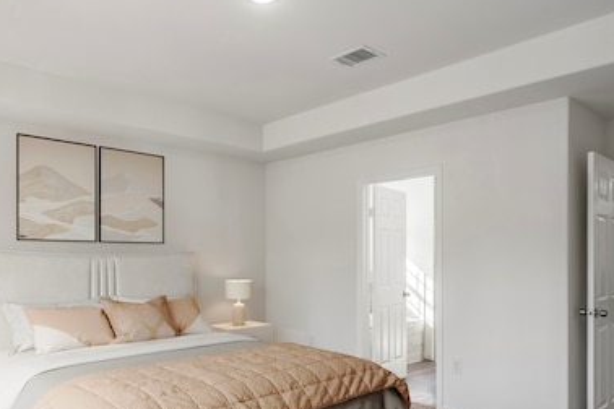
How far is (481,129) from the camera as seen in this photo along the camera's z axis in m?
4.22

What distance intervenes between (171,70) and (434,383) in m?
3.77

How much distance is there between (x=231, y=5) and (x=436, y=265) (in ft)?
8.72

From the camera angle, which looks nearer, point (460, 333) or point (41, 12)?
point (41, 12)

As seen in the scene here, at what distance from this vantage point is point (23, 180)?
3.91 m

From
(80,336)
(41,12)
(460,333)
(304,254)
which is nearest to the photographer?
(41,12)

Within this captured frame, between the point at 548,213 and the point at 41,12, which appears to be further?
the point at 548,213

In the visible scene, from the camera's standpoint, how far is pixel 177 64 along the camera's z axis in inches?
142

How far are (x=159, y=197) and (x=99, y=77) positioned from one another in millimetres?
1327

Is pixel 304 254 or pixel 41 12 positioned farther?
pixel 304 254

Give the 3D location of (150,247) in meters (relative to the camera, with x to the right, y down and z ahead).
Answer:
(-1.44, 0.40, 4.69)

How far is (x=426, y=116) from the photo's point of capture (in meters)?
4.15

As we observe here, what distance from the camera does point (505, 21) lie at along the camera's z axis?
318 centimetres

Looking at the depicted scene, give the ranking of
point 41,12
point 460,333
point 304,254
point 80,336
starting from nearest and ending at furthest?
point 41,12
point 80,336
point 460,333
point 304,254

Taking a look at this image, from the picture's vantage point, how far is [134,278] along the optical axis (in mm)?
4364

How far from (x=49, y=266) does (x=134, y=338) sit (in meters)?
0.90

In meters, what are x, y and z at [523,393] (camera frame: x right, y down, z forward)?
(1.54, 1.37, 3.85)

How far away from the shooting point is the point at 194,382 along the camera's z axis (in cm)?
258

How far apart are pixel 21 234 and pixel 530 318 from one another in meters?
3.82

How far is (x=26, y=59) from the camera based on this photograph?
341 centimetres

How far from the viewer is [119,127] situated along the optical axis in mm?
4183

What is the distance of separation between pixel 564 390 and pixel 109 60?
3.78 meters

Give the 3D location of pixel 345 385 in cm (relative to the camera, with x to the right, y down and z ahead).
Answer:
(21, 104, 298)
